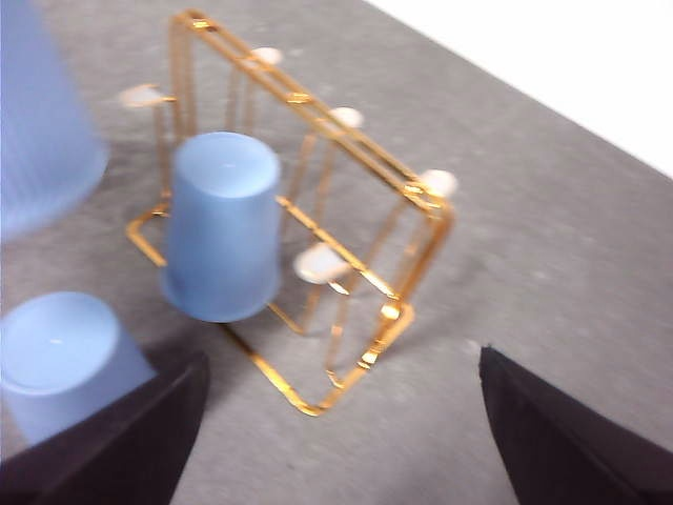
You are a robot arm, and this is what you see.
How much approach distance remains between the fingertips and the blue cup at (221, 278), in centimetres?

About 16.6 centimetres

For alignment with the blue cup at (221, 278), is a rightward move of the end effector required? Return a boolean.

False

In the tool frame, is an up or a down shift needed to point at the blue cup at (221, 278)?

Down

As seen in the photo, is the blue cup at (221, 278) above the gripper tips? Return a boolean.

True

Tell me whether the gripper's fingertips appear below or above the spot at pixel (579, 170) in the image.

Below

